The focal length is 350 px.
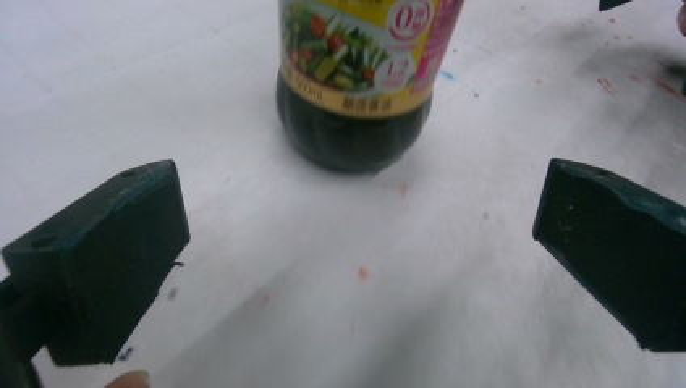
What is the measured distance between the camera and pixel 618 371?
6.39 inches

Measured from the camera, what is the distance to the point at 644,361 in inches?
6.51

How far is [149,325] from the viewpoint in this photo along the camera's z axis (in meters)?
0.121

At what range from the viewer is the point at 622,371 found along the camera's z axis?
0.162m
